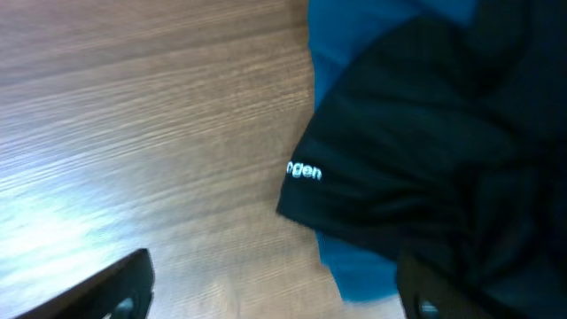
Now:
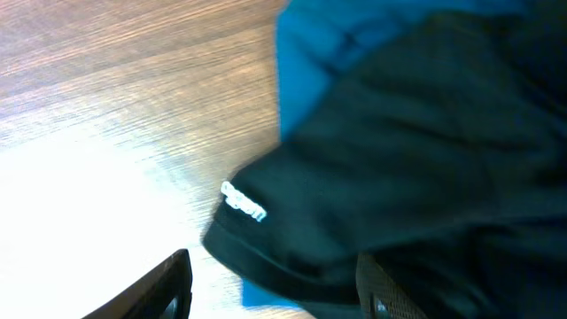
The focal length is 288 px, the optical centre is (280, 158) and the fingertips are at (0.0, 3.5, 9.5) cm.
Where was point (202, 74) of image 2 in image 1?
[221, 69]
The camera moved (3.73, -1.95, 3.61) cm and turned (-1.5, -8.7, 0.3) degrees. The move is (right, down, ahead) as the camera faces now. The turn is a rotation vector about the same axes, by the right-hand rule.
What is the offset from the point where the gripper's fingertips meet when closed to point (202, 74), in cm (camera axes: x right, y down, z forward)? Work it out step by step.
Same point in image 1: (221, 69)
Lens distortion: small
Without the rotation = (221, 69) rotated by (1.5, 8.7, -0.3) degrees = (265, 63)
Disparity in x = 265 - 202 = 63 px
Pixels from centre = 265 - 280 = -15 px
Depth = (focal length · move right - pixels from centre · move ahead) / disparity = (288 · 3.73 - (-15) · 3.61) / 63 = (1074.24 - (-54.15)) / 63 = 1128.39 / 63 = 17.9 cm
Right of the camera = (x - centre x) · depth / focal length = (202 - 280) · 17.9 / 288 = -4.8 cm
Down from the camera = (y - centre y) · depth / focal length = (74 - 158) · 17.9 / 288 = -5.2 cm
From the fingertips = (right, down, depth) - fingertips = (-4.8, -5.2, 17.9) - (0.0, 3.5, 9.5) = (-4.8, -8.7, 8.4) cm
Is that point where the fingertips would close? no
